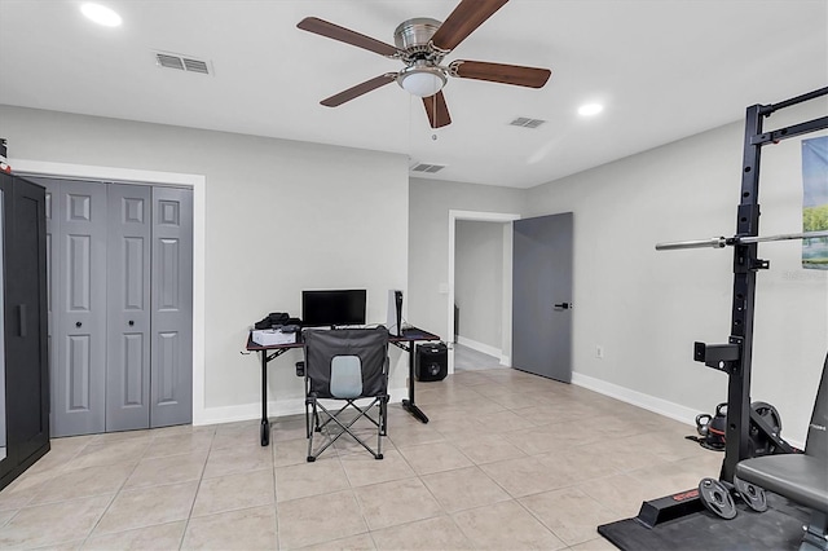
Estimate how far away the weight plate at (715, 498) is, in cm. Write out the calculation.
Opposite edges: (702, 478), (733, 518)
Physical size: about 28.3 cm
Apparent size = sqrt((733 - 702)^2 + (518 - 478)^2) = 51 px
Focal length: about 410 px
Distance from the camera = focal length * physical size / apparent size = 410 * 28.3 / 51 = 227.5 cm
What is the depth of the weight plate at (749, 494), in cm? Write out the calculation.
Opposite edges: (735, 477), (765, 511)
Physical size: about 26.3 cm
Apparent size = sqrt((765 - 735)^2 + (511 - 477)^2) = 45 px
Distance from the camera = focal length * physical size / apparent size = 410 * 26.3 / 45 = 239.6 cm
